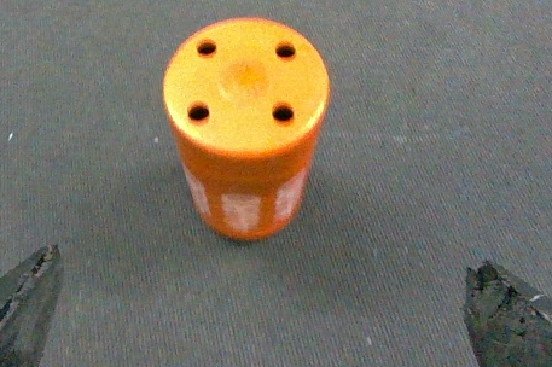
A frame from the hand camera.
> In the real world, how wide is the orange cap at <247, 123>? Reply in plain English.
To fit around the orange cap at <247, 123>, the fingers should spread 41 millimeters.
